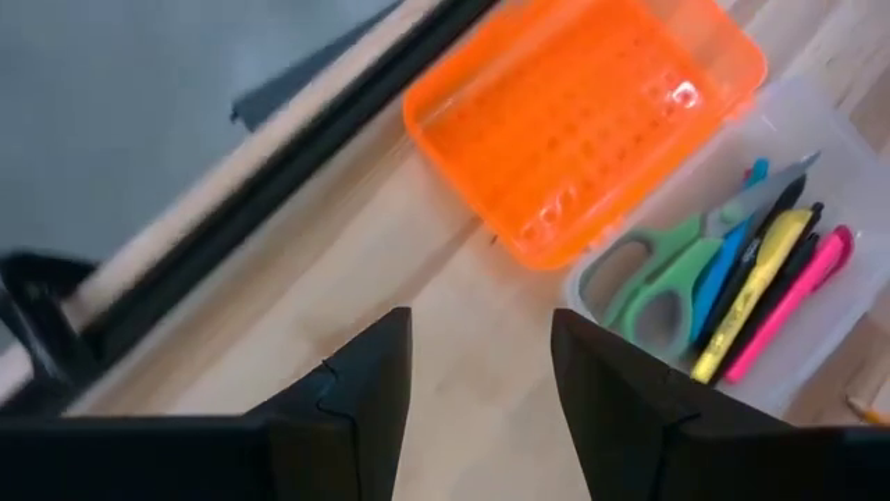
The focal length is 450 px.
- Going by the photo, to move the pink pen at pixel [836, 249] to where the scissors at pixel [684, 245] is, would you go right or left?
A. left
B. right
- A. left
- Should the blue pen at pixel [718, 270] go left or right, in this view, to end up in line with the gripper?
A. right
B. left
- B. left
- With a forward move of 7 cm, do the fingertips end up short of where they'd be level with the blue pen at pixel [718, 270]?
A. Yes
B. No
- A. Yes
